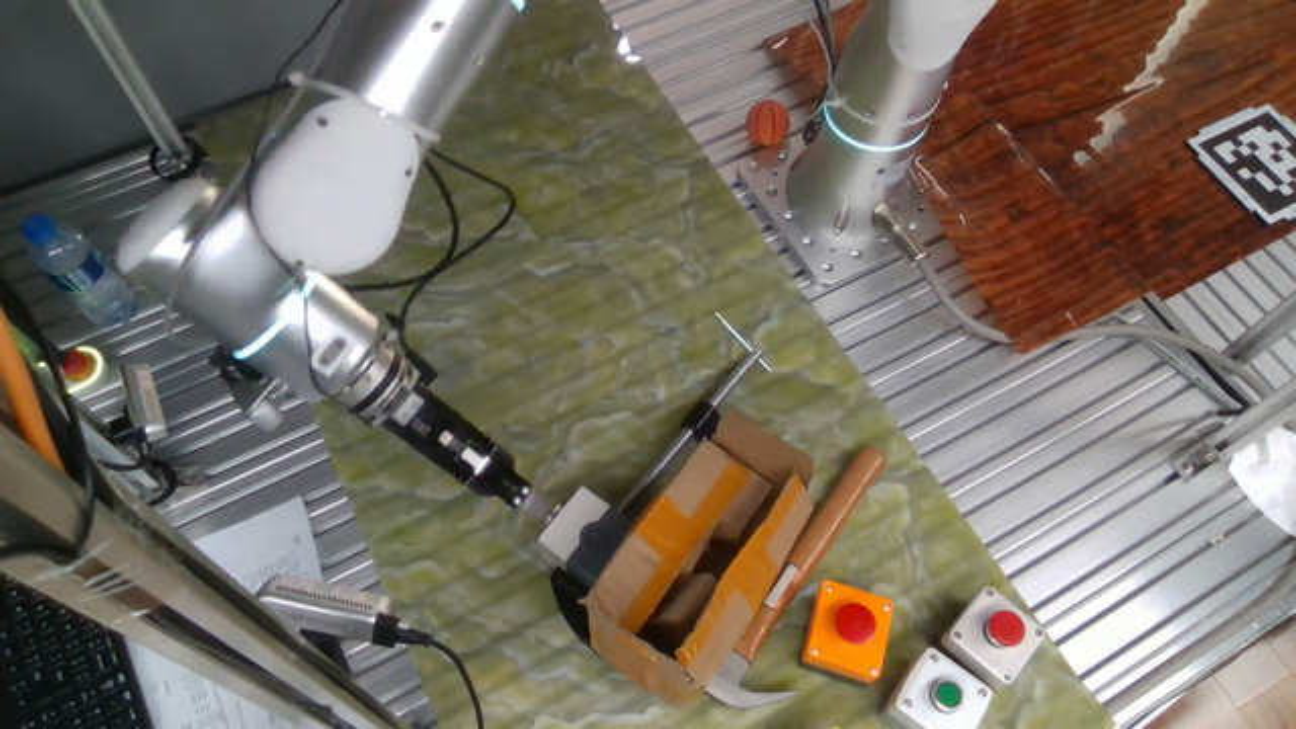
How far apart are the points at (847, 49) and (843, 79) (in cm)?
3.3
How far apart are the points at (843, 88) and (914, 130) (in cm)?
9.7
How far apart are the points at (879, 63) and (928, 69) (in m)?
0.051
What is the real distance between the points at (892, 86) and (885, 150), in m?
0.101
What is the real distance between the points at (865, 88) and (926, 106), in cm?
7.6
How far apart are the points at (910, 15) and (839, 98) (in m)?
0.170
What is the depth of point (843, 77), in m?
1.033
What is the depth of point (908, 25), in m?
0.905
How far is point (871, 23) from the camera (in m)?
0.956
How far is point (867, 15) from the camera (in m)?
0.961
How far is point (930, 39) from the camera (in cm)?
92.8
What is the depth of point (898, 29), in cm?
91.8
